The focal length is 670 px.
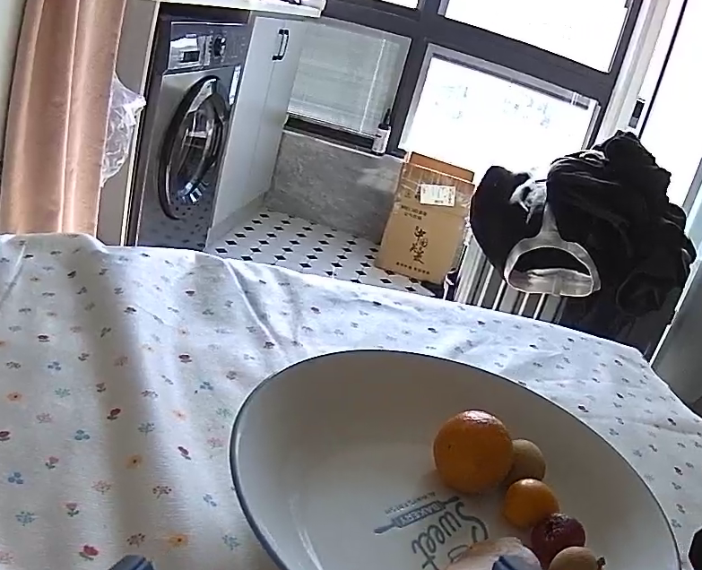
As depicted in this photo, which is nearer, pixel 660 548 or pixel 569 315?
pixel 660 548

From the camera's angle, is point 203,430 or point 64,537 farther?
point 203,430

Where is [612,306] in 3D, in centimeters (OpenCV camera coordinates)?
(48.7, 2.7, 118.0)

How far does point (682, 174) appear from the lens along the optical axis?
5.226 ft

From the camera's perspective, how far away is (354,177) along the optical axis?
9.377ft

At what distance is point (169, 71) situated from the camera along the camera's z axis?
61.98 inches

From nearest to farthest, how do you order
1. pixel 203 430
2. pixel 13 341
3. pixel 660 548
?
1. pixel 660 548
2. pixel 203 430
3. pixel 13 341

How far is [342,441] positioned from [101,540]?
0.124m

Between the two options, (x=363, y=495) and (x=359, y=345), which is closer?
(x=363, y=495)

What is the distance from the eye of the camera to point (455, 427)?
31.0cm

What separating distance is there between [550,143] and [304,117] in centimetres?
106.2

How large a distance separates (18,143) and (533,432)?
3.443 ft

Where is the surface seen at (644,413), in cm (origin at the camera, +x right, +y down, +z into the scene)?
(21.9, 8.8, 45.7)

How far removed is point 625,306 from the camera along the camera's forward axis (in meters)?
1.172

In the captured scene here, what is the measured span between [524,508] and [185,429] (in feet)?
0.541

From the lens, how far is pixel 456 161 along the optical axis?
9.394 ft

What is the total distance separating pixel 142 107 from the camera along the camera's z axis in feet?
5.085

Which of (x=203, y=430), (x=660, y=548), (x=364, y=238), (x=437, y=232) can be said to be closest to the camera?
(x=660, y=548)

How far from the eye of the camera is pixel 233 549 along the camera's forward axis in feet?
0.799

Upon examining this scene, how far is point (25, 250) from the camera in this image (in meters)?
0.444

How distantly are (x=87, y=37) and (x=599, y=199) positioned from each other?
3.233 feet

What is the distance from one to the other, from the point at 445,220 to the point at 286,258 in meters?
0.606

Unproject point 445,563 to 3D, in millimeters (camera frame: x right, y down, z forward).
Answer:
(41, 118, 266)
